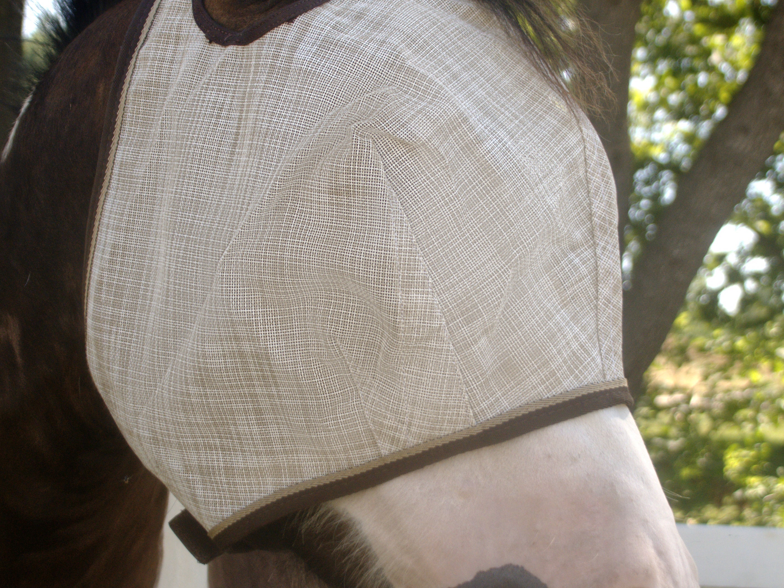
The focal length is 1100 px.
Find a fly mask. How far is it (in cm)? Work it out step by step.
Pixel: (342, 242)
Opposite edges: (178, 531), (484, 7)
Size in the image = sqrt((484 - 178)^2 + (531 - 7)^2) = 607 px
Actual size ≈ 36.0 cm
Depth = focal length * actual size / size in the image = 1100 * 36.0 / 607 = 65.2 cm
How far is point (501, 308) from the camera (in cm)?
63.1
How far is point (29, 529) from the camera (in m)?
0.794
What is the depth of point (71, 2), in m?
0.858
